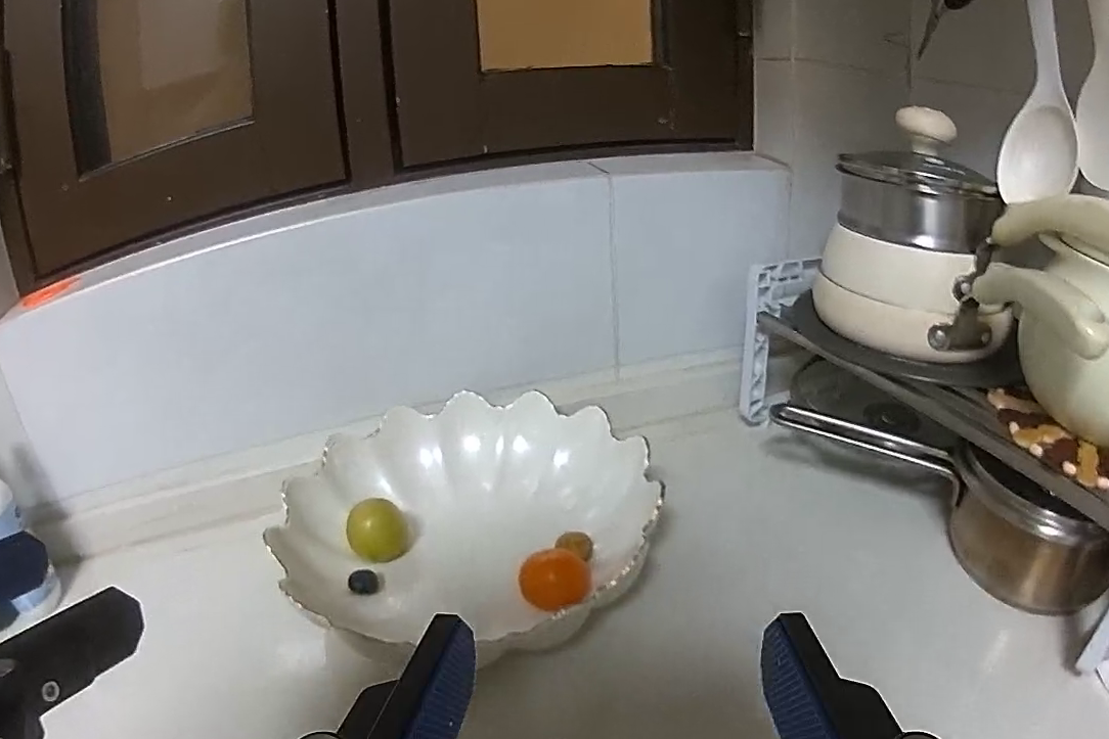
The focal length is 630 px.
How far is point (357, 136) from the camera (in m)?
0.46
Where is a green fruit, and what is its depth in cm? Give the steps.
Position in the image: (379, 530)
Opposite edges: (375, 497), (379, 561)
Size in pixels = √((379 − 375)² + (561 − 497)²) = 64 px
Real size ≈ 4.7 cm
Depth = focal length × real size / size in pixels = 630 × 4.7 / 64 = 46.3 cm
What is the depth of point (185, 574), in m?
0.45
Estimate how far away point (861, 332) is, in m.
0.45
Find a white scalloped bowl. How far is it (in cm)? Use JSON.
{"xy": [486, 485], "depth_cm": 53.0}
